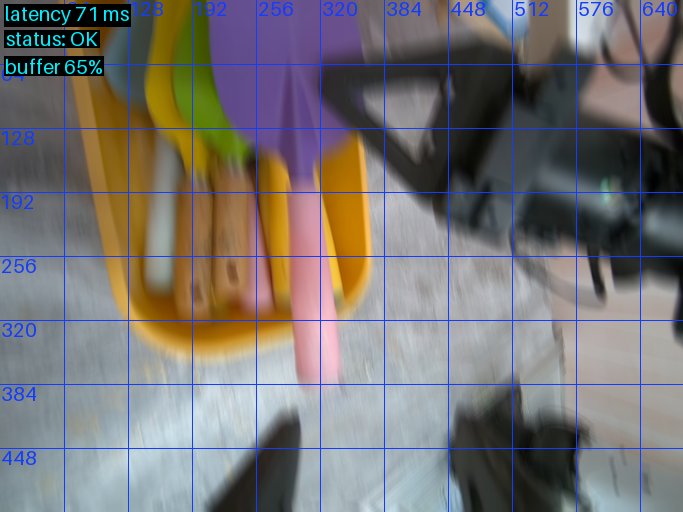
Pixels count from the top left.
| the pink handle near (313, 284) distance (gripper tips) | 7.4 cm |
